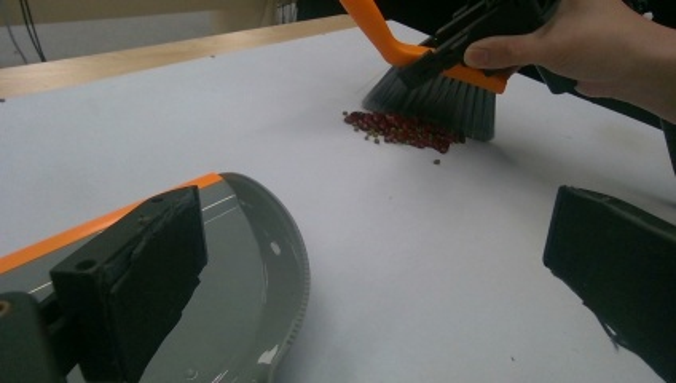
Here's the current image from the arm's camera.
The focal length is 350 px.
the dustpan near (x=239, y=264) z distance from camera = 20.7 cm
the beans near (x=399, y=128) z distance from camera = 35.5 cm
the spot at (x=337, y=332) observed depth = 18.7 cm
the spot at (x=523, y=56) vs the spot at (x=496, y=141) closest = the spot at (x=523, y=56)
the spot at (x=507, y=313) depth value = 21.3 cm
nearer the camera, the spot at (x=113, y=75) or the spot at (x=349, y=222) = the spot at (x=349, y=222)
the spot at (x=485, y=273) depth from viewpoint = 23.5 cm
